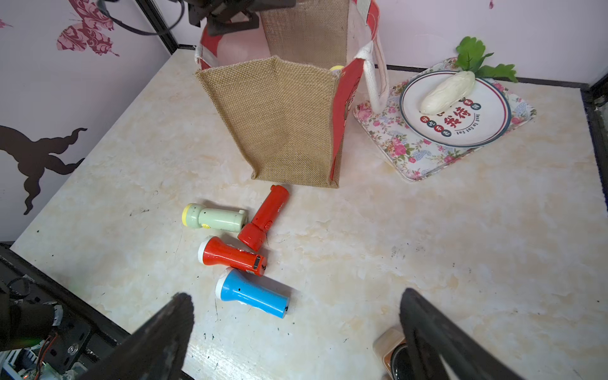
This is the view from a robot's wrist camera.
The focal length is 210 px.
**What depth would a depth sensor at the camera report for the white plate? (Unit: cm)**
44.1 centimetres

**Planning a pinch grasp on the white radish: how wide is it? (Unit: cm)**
4.6 centimetres

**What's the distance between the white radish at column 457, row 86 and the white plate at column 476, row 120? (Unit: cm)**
7.8 centimetres

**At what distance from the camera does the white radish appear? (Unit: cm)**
43.3 centimetres

